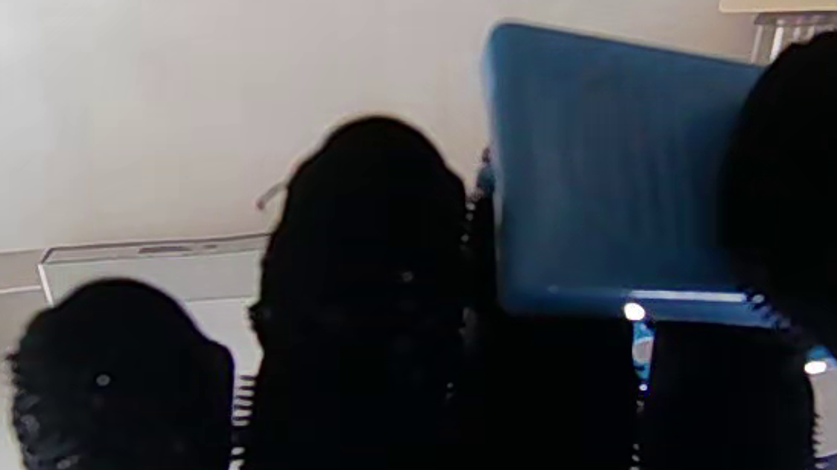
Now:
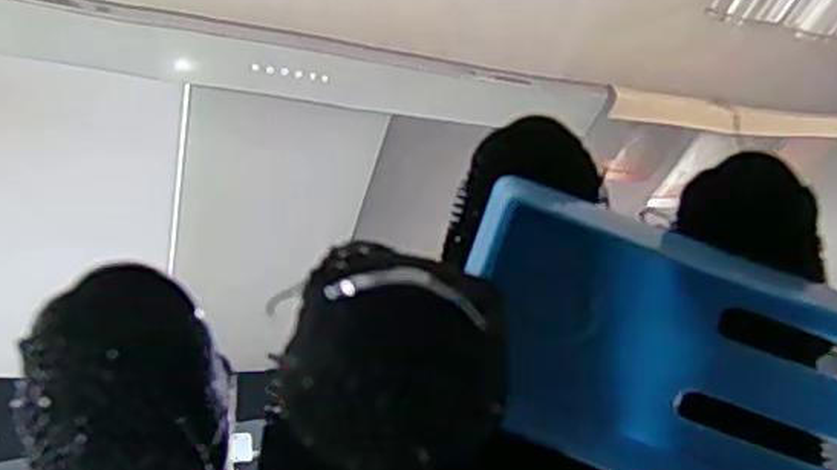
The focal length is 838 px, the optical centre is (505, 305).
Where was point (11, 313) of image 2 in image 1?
out of view
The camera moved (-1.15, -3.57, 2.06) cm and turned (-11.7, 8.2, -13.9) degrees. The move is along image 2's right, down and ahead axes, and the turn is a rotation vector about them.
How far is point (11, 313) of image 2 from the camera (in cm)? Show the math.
Match in image 1: out of view, so can't triangulate
Depth by eye ~ 82.0 cm
